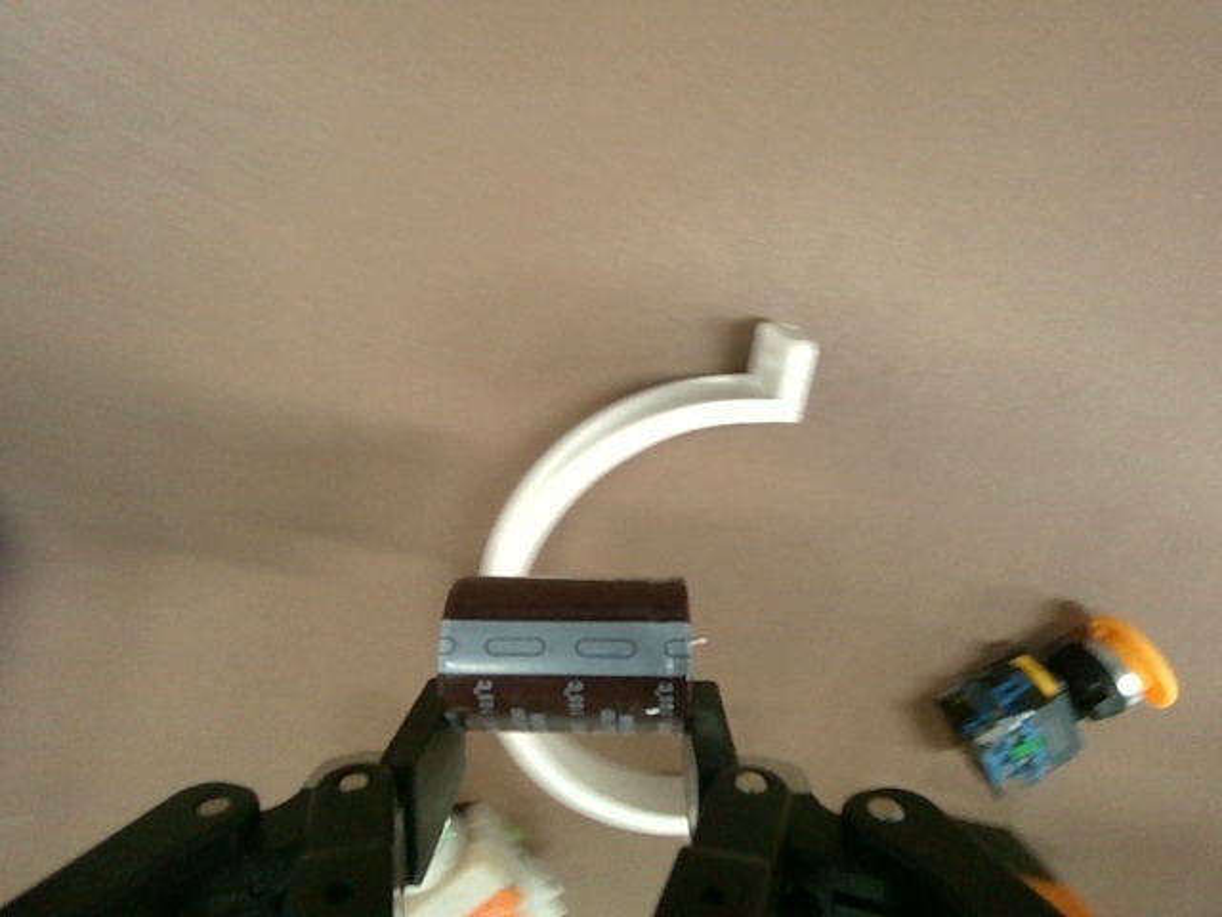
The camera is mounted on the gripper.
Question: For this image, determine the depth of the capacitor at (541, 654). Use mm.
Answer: 134 mm

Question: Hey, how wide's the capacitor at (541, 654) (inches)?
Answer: 1.1 in

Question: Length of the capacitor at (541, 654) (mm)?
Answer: 46 mm

